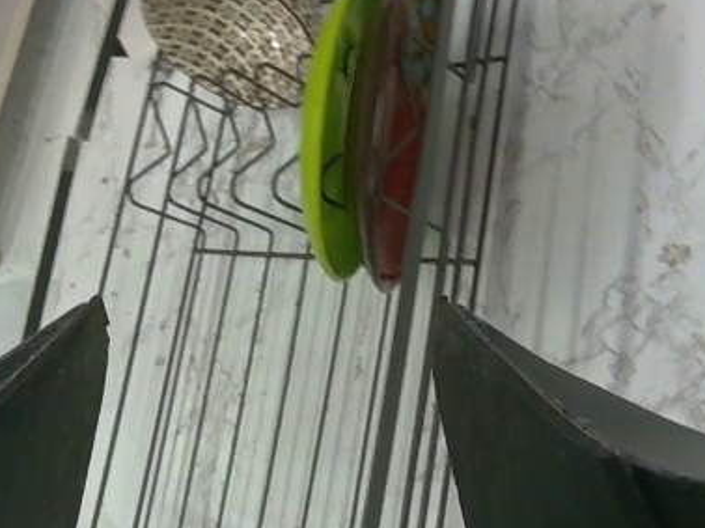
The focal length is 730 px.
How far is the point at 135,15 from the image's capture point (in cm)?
63.5

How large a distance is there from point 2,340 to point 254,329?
0.322 metres

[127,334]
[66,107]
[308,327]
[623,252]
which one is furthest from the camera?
[66,107]

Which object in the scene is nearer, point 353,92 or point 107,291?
point 353,92

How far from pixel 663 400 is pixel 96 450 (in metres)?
0.390

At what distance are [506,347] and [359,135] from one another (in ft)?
0.556

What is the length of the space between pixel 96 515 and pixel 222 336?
0.165m

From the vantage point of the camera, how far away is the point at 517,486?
98 mm

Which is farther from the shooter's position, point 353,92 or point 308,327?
point 308,327

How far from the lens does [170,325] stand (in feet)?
1.687

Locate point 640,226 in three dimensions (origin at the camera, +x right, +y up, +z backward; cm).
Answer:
(12.8, 1.7, -34.0)

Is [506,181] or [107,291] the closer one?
[506,181]

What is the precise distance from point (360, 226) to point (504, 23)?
183mm

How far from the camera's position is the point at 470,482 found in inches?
4.70

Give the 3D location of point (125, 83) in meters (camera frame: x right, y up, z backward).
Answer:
(-0.203, 0.162, -0.629)

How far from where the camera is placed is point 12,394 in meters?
0.093

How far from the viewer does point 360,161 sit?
0.914 ft

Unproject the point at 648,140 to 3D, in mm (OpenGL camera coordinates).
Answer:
(135, 57, -347)

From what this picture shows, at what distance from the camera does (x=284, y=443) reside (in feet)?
1.414

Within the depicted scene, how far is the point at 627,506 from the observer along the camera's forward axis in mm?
68

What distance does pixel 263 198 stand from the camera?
19.24 inches

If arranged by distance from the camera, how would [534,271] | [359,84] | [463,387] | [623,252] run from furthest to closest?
1. [534,271]
2. [623,252]
3. [359,84]
4. [463,387]

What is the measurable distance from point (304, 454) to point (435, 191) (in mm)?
165
